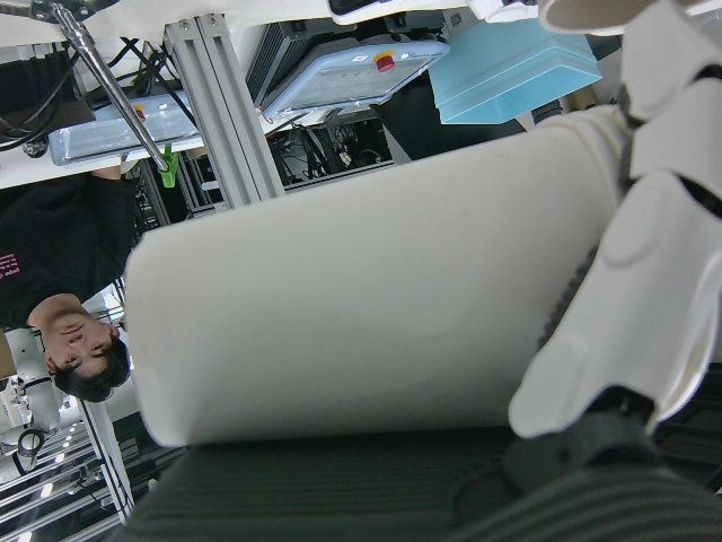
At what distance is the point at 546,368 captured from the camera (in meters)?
0.08

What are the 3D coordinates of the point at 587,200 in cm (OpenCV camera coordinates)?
(4.2, -1.4, 9.9)

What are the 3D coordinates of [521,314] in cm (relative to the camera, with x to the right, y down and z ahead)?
(3.0, 0.8, 10.0)

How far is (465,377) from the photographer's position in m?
0.10

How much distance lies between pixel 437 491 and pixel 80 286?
5.250 ft

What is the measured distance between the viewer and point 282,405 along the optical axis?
0.11 m

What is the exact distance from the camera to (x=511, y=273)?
0.10m

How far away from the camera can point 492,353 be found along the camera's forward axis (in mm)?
101

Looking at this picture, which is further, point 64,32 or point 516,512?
point 64,32

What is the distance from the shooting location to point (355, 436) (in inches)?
4.31

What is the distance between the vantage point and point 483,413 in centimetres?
10.7

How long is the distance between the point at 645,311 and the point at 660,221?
0.043 ft

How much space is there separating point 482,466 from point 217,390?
0.06 m

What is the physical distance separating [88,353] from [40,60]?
102.3 cm

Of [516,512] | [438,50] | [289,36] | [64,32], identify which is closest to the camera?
[516,512]

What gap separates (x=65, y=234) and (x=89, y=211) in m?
0.09

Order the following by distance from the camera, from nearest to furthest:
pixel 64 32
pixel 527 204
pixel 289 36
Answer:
pixel 527 204 < pixel 64 32 < pixel 289 36

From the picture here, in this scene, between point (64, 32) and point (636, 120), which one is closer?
point (636, 120)

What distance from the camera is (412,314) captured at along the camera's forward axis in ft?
0.33

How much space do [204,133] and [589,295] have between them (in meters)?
0.54

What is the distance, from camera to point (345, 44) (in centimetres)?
71.9

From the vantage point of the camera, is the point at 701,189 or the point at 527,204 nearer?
the point at 701,189

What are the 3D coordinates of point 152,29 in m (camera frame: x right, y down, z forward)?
(-0.218, -0.254, 0.542)
